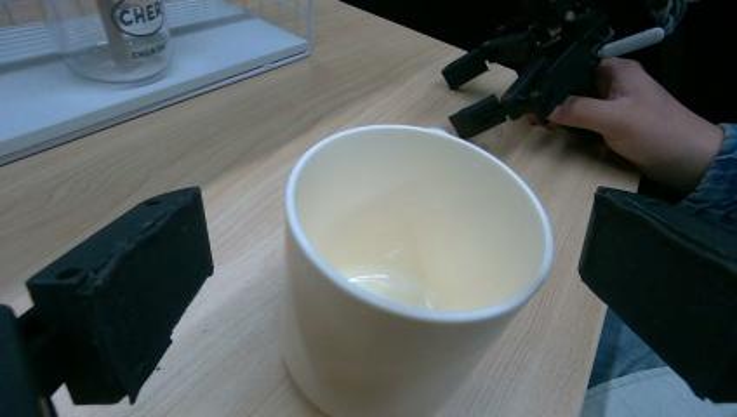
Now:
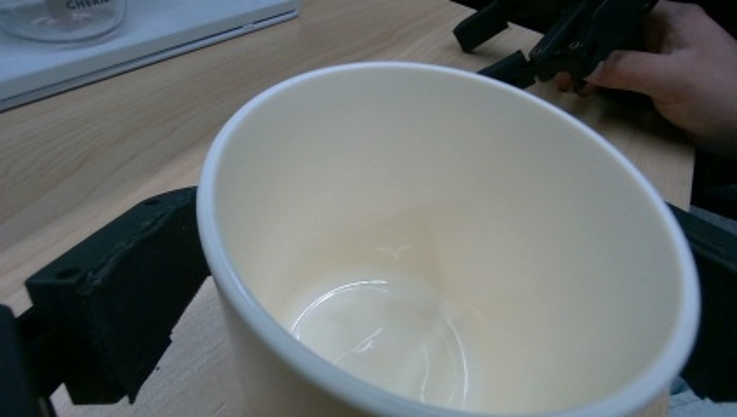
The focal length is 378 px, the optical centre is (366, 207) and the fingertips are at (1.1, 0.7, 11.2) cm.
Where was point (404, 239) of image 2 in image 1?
[395, 245]
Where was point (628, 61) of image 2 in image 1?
[580, 105]
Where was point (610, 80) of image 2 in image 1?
[568, 120]
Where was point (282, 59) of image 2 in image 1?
[297, 95]
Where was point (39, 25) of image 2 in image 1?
[103, 67]
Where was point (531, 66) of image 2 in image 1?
[501, 108]
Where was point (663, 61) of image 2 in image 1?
[607, 106]
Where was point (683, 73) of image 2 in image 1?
[624, 116]
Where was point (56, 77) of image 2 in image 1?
[116, 112]
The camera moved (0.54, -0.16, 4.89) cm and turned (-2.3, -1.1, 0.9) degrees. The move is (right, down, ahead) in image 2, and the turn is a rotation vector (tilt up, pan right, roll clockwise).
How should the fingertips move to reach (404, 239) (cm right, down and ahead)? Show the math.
Same point in image 1: (395, 245)
Lens distortion: small, but the shift is too small to rely on once the turn is undone
Depth: about 12.2 cm
Right of the camera = (x - centre x) * depth / focal length = (404 - 366) * 12.2 / 378 = 1.2 cm
Down from the camera = (y - centre y) * depth / focal length = (239 - 207) * 12.2 / 378 = 1.0 cm
Offset = (right, down, depth) - fingertips = (1.2, 1.0, 12.2) - (1.1, 0.7, 11.2) = (0.1, 0.3, 1.0) cm
Between the fingers? maybe
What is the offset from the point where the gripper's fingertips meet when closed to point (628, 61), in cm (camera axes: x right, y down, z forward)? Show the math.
Same point in image 1: (580, 105)
Lens distortion: small
Corrected for the turn = (580, 105) rotated by (2.3, 1.1, -0.9) degrees = (591, 84)
Shift in x = 591 - 628 = -37 px
Pixels from centre = 591 - 366 = 225 px
Depth = (focal length * move right - pixels from centre * move ahead) / shift = (378 * 0.54 - 225 * 4.89) / (-37) = (204.12 - 1100.25) / (-37) = -896.13 / (-37) = 24.2 cm
Right of the camera: about 17.0 cm
Down from the camera: about -9.5 cm
Offset = (right, down, depth) - fingertips = (17.0, -9.5, 24.2) - (1.1, 0.7, 11.2) = (15.9, -10.2, 13.0) cm
Between the fingers? no
